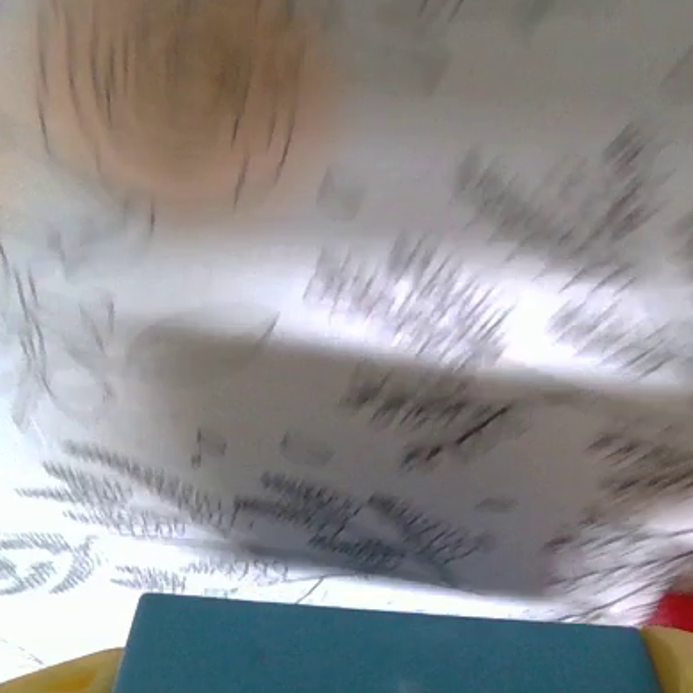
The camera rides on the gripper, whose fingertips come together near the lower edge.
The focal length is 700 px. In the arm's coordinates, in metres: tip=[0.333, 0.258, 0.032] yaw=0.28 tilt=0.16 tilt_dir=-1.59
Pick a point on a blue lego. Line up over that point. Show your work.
Blue lego: pixel (391, 686)
Going straight down, the gripper lands at: (387, 674)
Error right in the image ≈ 0.000 m
Error up in the image ≈ 0.011 m
Image right, in the arm's axes = (cos(yaw), sin(yaw)) = (cos(0.28), sin(0.28)) = (0.961, 0.276)
Image up, in the arm's axes = (-sin(yaw), cos(yaw)) = (-0.276, 0.961)
Move = error right · image right + error up · image up = 0.000 · (0.961, 0.276) + 0.011 · (-0.276, 0.961) = (-0.003, 0.011) m
New position = tip + move = (0.333, 0.258) + (-0.003, 0.011) = (0.330, 0.269) m
Length of the move = √((-0.003)² + 0.011²) = 0.011 m
Lined up before the move (within 0.02 m)? 0.011 < 0.02, so yes
